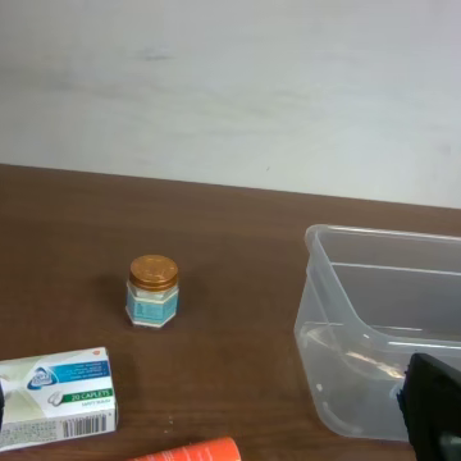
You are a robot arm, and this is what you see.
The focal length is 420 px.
- For a student exercise: find the displacement, in the gripper frame, from the fingertips to the box at <58, 384>. (Unit: inches) Number only. Use signs: + is right and down and forward.
= -3.7, 5.1, 4.8
- From the wrist camera view, how far is the jar from the fingertips in inches? Number only.
= 9.4
